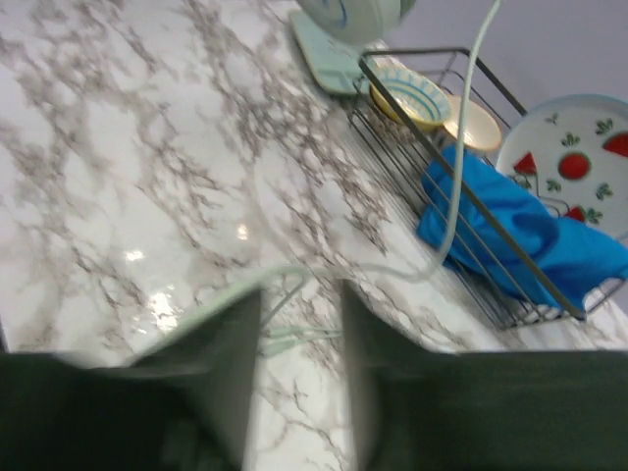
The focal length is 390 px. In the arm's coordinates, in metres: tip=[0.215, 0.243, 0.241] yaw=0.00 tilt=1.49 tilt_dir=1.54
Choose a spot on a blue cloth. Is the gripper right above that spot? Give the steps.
Blue cloth: at (579, 257)
Spot straight below the gripper: (217, 409)
Error right in the picture ≈ 0.334 m
Error up in the picture ≈ 0.141 m
Picture right, in the arm's axes = (cos(yaw), sin(yaw)) = (cos(0.00), sin(0.00)) = (1.000, 0.000)
Picture up, in the arm's axes = (-sin(yaw), cos(yaw)) = (0.000, 1.000)
Move = error right × picture right + error up × picture up = 0.334 × (1.000, 0.000) + 0.141 × (0.000, 1.000) = (0.334, 0.141) m
New position = tip + move = (0.215, 0.243) + (0.334, 0.141) = (0.549, 0.384) m
Length of the move = √(0.334² + 0.141²) = 0.363 m
Lined up (within 0.02 m)? 0.363 ≥ 0.02, so no
